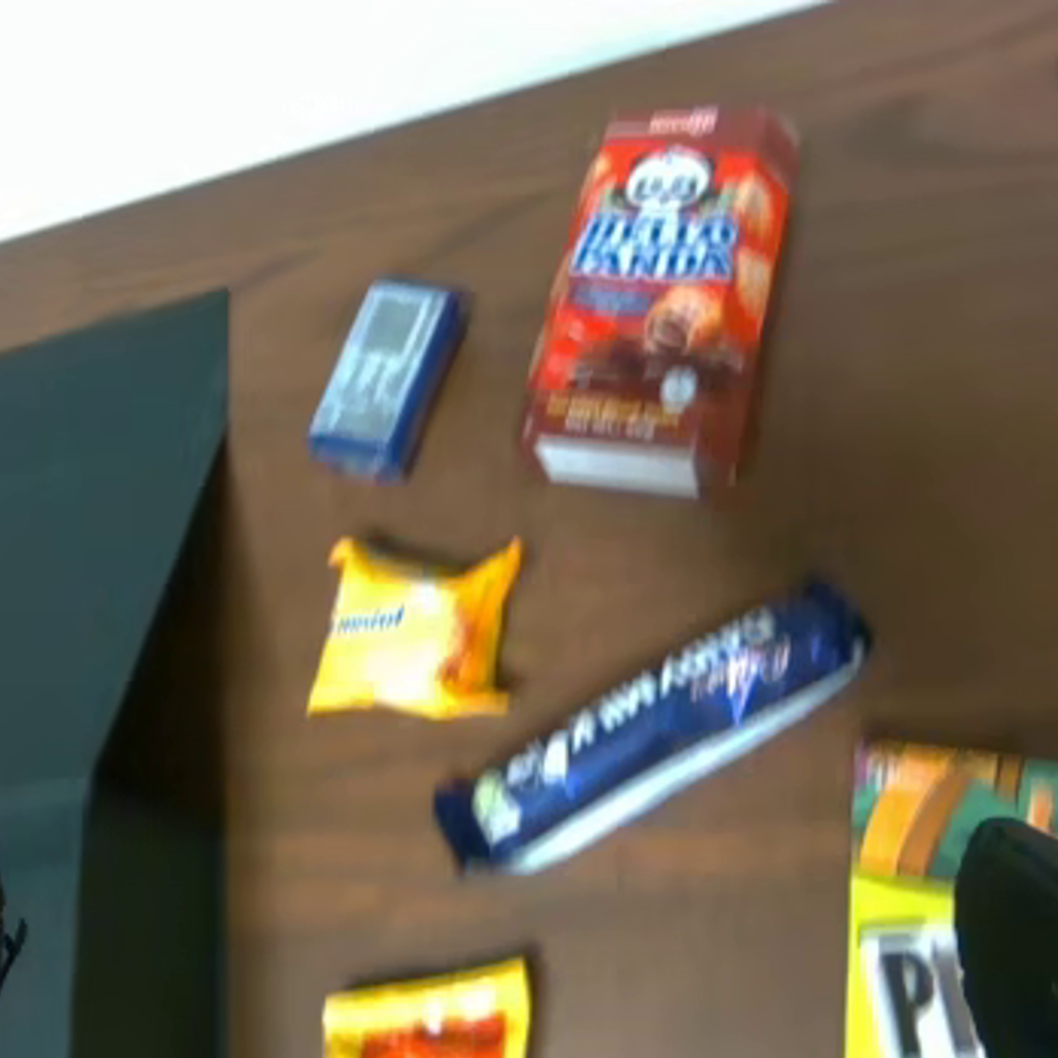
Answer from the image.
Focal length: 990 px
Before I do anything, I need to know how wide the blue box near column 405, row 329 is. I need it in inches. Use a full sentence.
The real-world width of the blue box near column 405, row 329 is close to 1.6 inches.
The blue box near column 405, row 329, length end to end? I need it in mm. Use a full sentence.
The estimate for the length of the blue box near column 405, row 329 is 81 millimetres.
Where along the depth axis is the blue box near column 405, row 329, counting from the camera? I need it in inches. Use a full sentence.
The depth of the blue box near column 405, row 329 is 15.2 inches.
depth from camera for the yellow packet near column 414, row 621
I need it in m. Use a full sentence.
The range from the camera to the yellow packet near column 414, row 621 is 0.329 metres.
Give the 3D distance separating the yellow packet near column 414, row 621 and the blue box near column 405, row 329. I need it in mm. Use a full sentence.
The yellow packet near column 414, row 621 and the blue box near column 405, row 329 are 124 millimetres apart.
